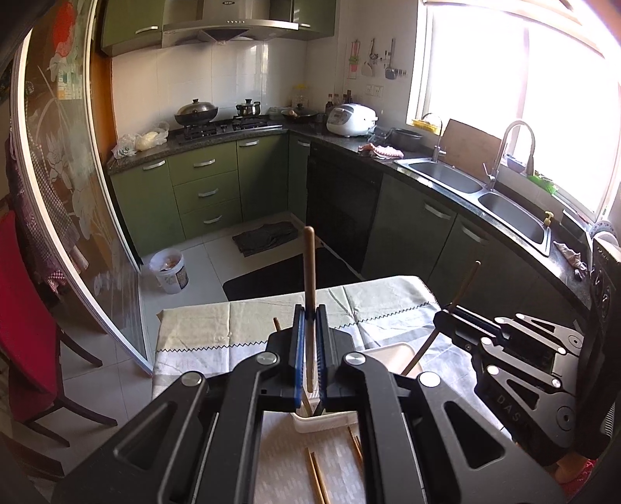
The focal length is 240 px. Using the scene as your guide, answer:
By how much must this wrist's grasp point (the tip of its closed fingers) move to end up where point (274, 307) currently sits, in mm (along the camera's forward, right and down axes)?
(335, -67, 71)

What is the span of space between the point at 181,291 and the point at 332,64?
2093 mm

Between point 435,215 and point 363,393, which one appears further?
point 435,215

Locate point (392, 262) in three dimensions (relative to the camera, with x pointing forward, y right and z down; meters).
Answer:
(1.156, 0.424, 0.042)

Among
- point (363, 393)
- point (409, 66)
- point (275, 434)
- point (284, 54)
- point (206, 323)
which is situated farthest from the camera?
point (284, 54)

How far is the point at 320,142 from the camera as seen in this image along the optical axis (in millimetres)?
1300

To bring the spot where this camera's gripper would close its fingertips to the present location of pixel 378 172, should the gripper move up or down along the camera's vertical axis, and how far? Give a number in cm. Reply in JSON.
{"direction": "up", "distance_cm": 41.6}

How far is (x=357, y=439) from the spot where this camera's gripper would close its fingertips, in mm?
287

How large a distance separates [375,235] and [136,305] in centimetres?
140.8

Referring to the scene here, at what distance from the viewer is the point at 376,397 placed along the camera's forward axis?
60 millimetres

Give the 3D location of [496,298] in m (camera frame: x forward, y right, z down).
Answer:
(0.689, 0.711, 0.167)

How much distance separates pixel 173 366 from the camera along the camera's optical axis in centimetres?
34.1

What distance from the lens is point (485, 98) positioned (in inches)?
34.35

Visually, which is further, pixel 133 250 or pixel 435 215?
pixel 133 250

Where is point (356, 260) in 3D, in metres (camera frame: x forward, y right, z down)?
(1.420, 0.285, 0.035)

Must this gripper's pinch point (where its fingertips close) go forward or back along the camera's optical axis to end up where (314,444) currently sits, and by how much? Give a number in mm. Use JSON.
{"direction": "forward", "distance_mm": 136}

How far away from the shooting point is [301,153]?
151.1 centimetres

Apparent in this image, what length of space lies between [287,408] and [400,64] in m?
1.806

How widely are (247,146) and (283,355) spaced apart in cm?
161.9

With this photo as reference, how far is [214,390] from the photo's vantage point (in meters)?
0.068

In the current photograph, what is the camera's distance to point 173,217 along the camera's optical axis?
4.736 feet

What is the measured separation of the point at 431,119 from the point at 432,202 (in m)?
0.816

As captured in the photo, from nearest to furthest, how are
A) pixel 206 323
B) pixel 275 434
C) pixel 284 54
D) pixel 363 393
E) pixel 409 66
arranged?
pixel 363 393 → pixel 275 434 → pixel 206 323 → pixel 409 66 → pixel 284 54

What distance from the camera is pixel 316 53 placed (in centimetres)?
157.1

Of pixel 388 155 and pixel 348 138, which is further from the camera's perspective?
pixel 348 138

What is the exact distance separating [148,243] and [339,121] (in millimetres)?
1532

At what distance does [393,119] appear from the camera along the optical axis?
1.391 m
